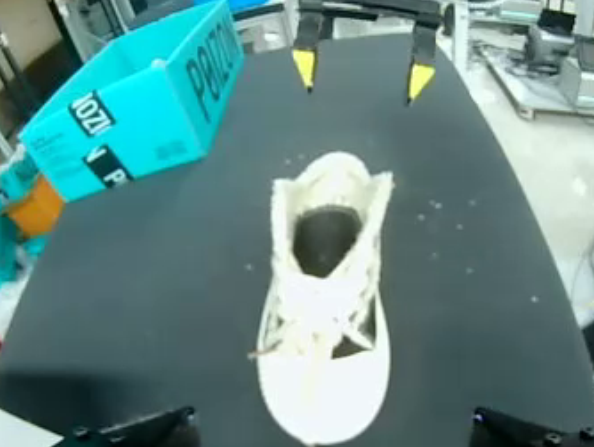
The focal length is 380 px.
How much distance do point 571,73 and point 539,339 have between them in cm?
188.2

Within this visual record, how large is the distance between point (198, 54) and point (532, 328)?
55.7 cm

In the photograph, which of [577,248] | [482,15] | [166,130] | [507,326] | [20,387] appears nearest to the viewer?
[507,326]

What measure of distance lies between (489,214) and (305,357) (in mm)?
245

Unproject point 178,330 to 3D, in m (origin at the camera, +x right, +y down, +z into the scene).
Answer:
(-0.115, 0.098, 0.339)

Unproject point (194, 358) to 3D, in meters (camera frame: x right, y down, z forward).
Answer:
(-0.094, 0.118, 0.313)

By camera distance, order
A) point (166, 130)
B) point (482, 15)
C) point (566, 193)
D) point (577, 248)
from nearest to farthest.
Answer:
point (166, 130), point (577, 248), point (566, 193), point (482, 15)

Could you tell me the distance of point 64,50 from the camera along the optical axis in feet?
9.826

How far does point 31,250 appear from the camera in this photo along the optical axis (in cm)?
148.5

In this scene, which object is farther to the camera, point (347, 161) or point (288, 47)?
point (288, 47)

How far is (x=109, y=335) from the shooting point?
0.356 meters

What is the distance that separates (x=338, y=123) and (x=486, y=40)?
2505mm

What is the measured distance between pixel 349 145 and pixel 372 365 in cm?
30.7

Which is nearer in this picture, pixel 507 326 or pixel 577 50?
pixel 507 326

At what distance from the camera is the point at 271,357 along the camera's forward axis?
0.789 ft

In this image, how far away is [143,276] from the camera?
1.313 ft

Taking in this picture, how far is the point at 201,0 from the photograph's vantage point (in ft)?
4.510

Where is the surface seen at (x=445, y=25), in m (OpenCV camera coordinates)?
(0.565, -0.825, 1.292)

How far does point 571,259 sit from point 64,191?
1324 mm

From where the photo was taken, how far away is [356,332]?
232 millimetres

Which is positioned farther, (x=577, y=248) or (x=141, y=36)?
(x=577, y=248)

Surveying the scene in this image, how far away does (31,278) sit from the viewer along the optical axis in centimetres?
46.7

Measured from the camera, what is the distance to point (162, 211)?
1.548 ft
